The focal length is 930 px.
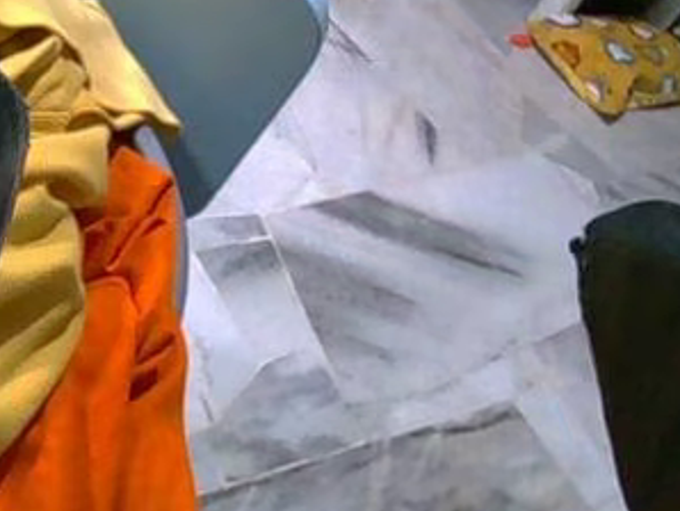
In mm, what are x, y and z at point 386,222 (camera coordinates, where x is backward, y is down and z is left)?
(-1297, -47, -61)

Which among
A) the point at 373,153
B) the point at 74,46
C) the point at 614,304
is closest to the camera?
the point at 614,304

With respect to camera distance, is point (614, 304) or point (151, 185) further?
point (151, 185)

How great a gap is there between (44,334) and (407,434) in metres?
0.865

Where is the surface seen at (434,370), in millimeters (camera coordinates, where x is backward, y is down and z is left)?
(-1178, 140, -112)

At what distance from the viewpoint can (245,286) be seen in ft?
3.707

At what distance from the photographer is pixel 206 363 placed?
1.046 m

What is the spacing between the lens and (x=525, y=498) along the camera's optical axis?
44.11 inches

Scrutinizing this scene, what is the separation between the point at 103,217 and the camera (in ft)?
1.113

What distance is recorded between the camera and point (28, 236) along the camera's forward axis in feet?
0.876

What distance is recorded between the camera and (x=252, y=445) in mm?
1010

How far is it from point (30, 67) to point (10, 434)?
0.122 meters

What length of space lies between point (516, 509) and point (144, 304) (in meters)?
0.876

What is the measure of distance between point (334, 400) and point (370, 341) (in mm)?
106

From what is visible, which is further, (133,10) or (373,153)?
(373,153)

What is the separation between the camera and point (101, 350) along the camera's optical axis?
0.963 feet

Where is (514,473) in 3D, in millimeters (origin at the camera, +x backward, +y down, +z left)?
(-1134, 251, -198)

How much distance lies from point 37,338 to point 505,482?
92.5cm

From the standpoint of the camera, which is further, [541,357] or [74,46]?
[541,357]

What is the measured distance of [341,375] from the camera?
111.3 cm

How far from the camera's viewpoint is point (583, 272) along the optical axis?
107 millimetres

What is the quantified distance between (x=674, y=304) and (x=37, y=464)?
0.733 ft

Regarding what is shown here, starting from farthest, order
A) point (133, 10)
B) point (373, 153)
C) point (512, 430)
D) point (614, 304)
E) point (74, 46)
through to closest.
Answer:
point (373, 153)
point (512, 430)
point (133, 10)
point (74, 46)
point (614, 304)
